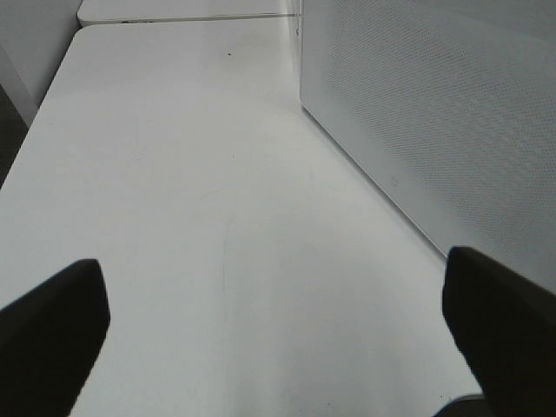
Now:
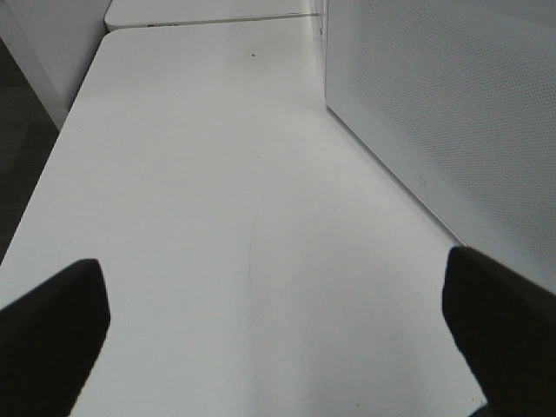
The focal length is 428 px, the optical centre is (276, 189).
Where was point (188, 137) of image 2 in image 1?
[162, 136]
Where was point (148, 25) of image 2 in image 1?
[123, 22]
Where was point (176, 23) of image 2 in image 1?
[151, 21]
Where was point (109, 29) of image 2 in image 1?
[82, 25]
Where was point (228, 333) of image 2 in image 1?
[201, 333]
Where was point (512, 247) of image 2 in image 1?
[478, 245]
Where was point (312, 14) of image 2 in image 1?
[288, 14]
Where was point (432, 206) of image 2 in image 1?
[403, 206]
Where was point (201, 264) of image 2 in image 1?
[173, 264]
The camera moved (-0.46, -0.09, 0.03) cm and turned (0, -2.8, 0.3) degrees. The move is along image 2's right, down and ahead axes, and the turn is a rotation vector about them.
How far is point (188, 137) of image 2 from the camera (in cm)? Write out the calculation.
Same point in image 1: (162, 136)
Lens distortion: small
With the camera's turn undone = (162, 136) rotated by (0, 2.8, -0.3) degrees = (184, 137)
Shift in x = 184 - 188 = -4 px, too small to triangulate
Depth by eye ~ 53.6 cm
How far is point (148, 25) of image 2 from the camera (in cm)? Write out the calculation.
Same point in image 1: (123, 22)
Lens distortion: small
With the camera's turn undone = (123, 22) rotated by (0, 2.8, -0.3) degrees = (145, 25)
Shift in x = 145 - 148 = -3 px, too small to triangulate
Depth by eye ~ 71.1 cm
